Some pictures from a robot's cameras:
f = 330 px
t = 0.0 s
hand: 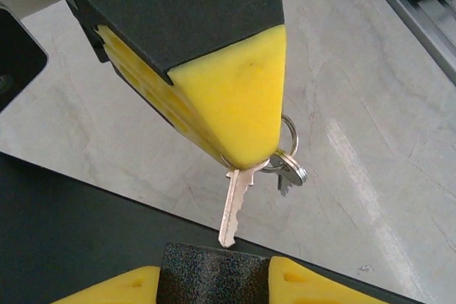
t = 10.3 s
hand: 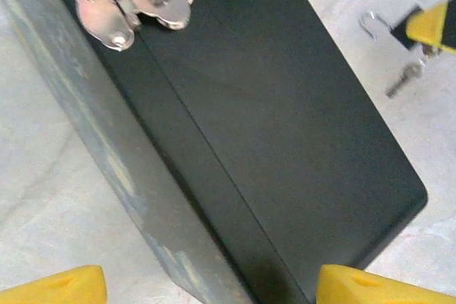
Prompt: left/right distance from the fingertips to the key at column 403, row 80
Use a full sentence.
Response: Measured left/right from the fingertips, the key at column 403, row 80 sits 223mm to the right.

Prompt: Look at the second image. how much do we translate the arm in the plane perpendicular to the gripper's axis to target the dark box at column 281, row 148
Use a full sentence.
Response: You point straight at the dark box at column 281, row 148 after moving 23mm to the right and 27mm up.

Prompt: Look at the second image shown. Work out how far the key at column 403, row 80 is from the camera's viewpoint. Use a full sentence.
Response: The depth of the key at column 403, row 80 is 375mm.

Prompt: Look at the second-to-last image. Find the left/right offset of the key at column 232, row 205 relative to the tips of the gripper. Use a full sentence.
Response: The lateral move that lines the hand up with the key at column 232, row 205 is 6mm to the right.

